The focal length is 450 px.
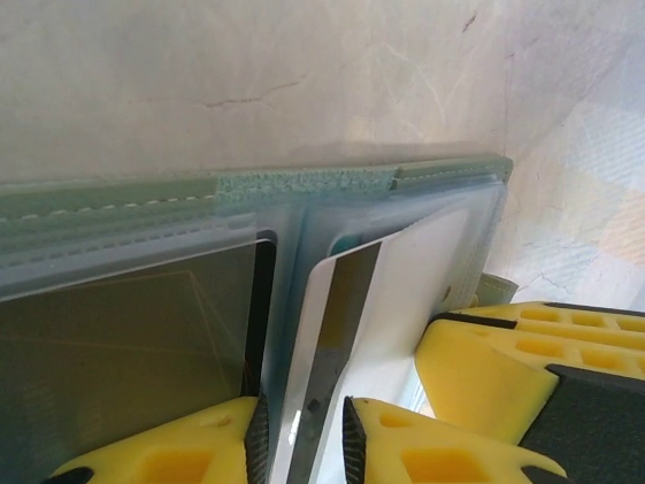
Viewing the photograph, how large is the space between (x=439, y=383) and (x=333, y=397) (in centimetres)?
3.1

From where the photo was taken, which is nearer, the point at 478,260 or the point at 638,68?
the point at 478,260

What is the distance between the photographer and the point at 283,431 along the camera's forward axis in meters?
0.093

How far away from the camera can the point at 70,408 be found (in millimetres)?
62

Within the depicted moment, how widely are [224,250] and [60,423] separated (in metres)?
0.034

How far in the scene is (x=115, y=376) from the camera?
65mm

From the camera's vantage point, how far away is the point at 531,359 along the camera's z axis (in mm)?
99

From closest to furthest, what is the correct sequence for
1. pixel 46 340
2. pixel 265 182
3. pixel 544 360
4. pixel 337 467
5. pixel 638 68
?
pixel 46 340 < pixel 265 182 < pixel 544 360 < pixel 337 467 < pixel 638 68

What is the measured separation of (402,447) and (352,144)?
0.055 m

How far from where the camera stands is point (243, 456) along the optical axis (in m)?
0.065

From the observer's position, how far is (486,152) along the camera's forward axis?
0.420 feet

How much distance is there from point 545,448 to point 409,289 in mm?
43

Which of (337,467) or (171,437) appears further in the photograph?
(337,467)

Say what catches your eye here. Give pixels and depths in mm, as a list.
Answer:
- white credit card (401, 284): 102 mm
- card holder (285, 184): 79 mm

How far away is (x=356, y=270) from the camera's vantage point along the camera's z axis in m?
0.086

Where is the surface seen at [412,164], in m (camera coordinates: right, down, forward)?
(0.020, -0.017, 0.104)

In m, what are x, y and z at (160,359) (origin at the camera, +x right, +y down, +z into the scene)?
(-0.026, 0.018, 0.070)

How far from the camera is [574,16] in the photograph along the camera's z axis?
129 mm
